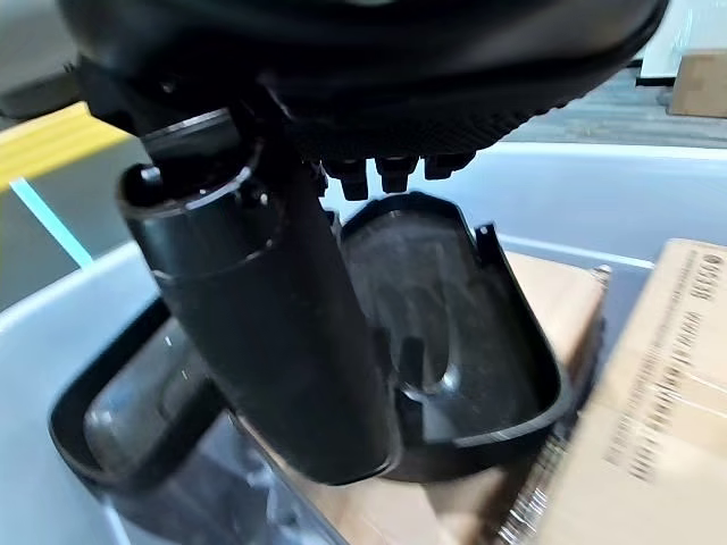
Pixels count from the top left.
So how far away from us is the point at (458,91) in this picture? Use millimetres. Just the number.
50
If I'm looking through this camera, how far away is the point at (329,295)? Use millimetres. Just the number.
63
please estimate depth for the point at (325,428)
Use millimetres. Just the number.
71
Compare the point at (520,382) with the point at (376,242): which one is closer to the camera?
point at (520,382)
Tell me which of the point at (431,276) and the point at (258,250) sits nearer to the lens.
point at (258,250)
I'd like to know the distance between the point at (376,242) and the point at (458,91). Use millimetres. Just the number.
211
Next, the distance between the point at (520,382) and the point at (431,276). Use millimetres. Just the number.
84
